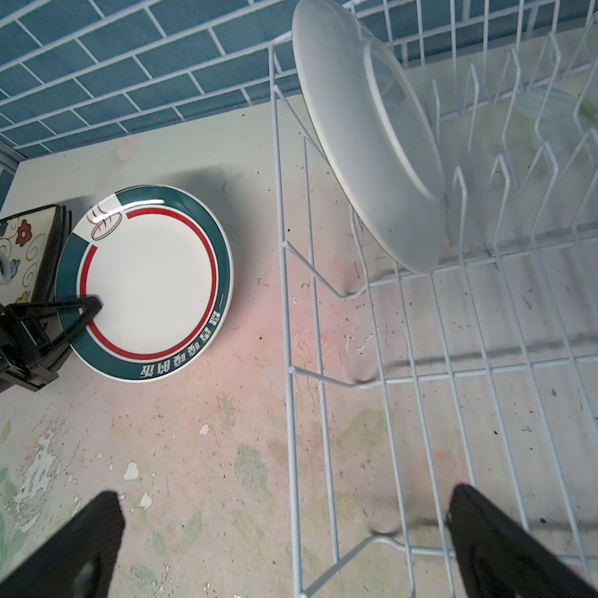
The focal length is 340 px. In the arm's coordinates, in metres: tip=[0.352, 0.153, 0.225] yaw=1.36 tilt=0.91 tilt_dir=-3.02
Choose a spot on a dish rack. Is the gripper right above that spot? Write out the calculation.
Dish rack: at (552, 380)
Where the gripper would land: (378, 470)
Gap right in the image ≈ 0.133 m
Gap up in the image ≈ 0.060 m
Image right, in the arm's axes = (cos(yaw), sin(yaw)) = (cos(1.36), sin(1.36)) = (0.209, 0.978)
Image up, in the arm's axes = (-sin(yaw), cos(yaw)) = (-0.978, 0.209)
Move = gap right · image right + gap up · image up = 0.133 · (0.209, 0.978) + 0.060 · (-0.978, 0.209) = (-0.031, 0.143) m
Target = tip + move = (0.352, 0.153) + (-0.031, 0.143) = (0.321, 0.296) m
Distance to move = √((-0.031)² + 0.143²) = 0.146 m
Lined up (within 0.02 m)? 0.146 ≥ 0.02, so no
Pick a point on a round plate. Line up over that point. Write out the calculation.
Round plate: at (147, 245)
Where the gripper would land: (378, 470)
Gap right in the image ≈ -0.236 m
Gap up in the image ≈ 0.224 m
Image right, in the arm's axes = (cos(yaw), sin(yaw)) = (cos(1.36), sin(1.36)) = (0.209, 0.978)
Image up, in the arm's axes = (-sin(yaw), cos(yaw)) = (-0.978, 0.209)
Move = gap right · image right + gap up · image up = -0.236 · (0.209, 0.978) + 0.224 · (-0.978, 0.209) = (-0.268, -0.184) m
Target = tip + move = (0.352, 0.153) + (-0.268, -0.184) = (0.084, -0.031) m
Distance to move = √((-0.268)² + (-0.184)²) = 0.325 m
Already lined up (within 0.02 m)? 0.325 ≥ 0.02, so no
